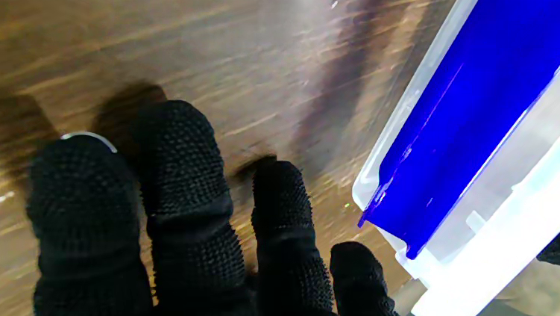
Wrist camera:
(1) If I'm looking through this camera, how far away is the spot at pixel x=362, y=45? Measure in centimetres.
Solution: ~12.9 cm
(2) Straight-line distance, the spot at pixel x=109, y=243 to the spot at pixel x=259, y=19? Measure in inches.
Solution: ~2.3 in
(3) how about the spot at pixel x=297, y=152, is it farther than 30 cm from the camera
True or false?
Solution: false
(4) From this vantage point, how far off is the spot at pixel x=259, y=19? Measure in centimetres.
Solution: ~9.7 cm
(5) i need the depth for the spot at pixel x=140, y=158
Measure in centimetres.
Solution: ~8.9 cm
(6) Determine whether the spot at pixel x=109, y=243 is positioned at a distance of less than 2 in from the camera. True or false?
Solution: false
